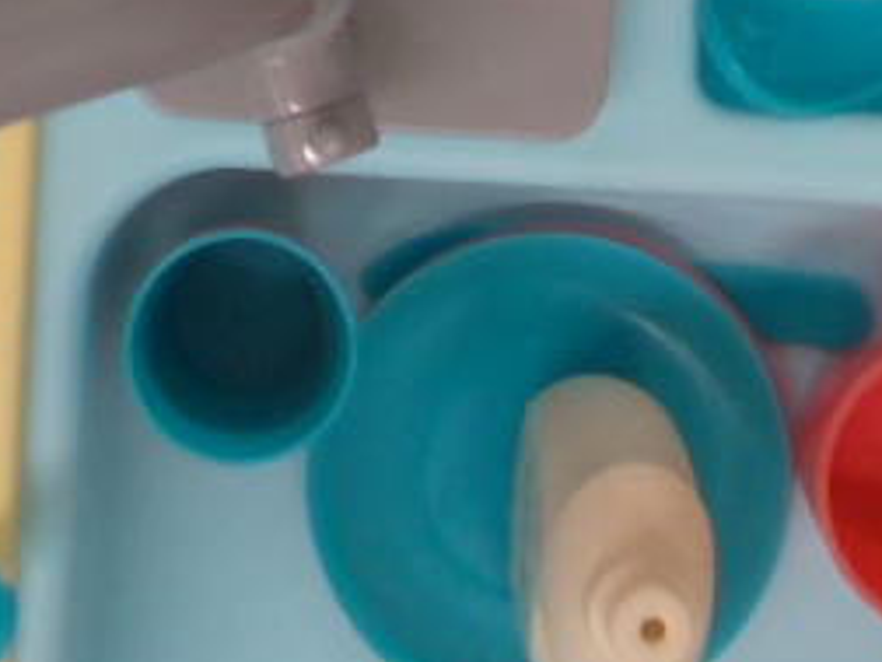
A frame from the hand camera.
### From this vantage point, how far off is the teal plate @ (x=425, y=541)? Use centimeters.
59.1

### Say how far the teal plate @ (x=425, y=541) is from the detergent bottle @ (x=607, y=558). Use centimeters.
11.5

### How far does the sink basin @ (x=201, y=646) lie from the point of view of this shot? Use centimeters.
59.9

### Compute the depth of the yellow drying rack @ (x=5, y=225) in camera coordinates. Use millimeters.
525

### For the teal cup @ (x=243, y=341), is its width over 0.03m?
Yes

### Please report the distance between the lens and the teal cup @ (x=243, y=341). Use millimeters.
587

